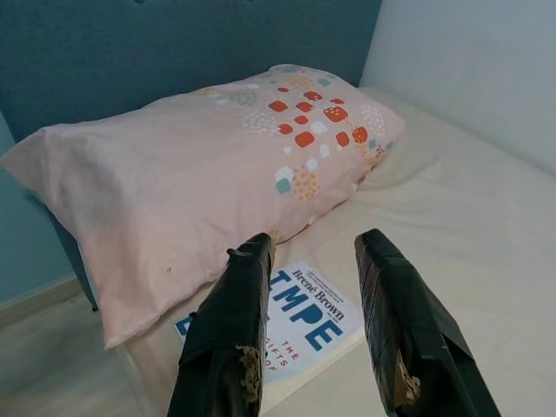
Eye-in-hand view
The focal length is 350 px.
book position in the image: (304, 323)
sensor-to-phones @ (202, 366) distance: can't see any phones
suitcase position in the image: not visible
